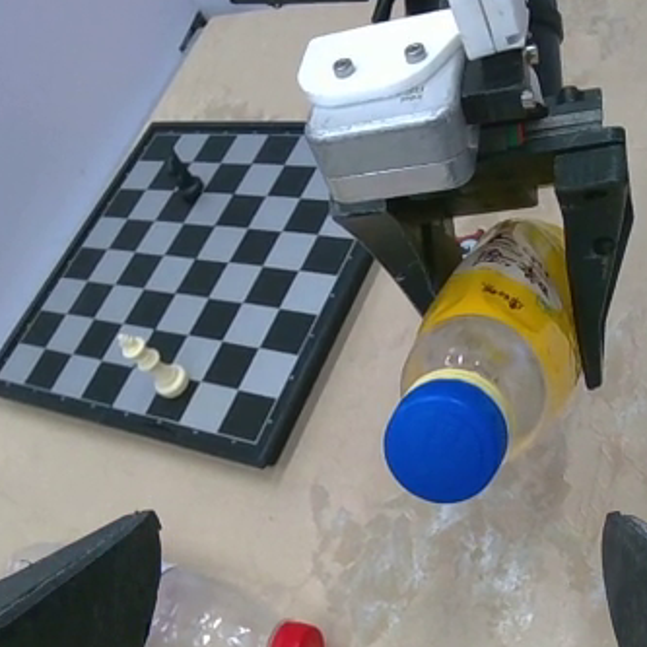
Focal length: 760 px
### Ignore everything else; how wide is the blue cap seen at (443,445)? In cm, please. Tell me briefly.
The blue cap seen at (443,445): about 3.0 centimeters.

### Is the blue cap seen at (443,445) nearer to the camera than the red cap seen at (298,644), or the other way round? Tell me briefly.
The nearer one is the blue cap.

### Which is at less depth: the orange-yellow bottle or the chessboard? Tell me briefly.
The orange-yellow bottle, it seems.

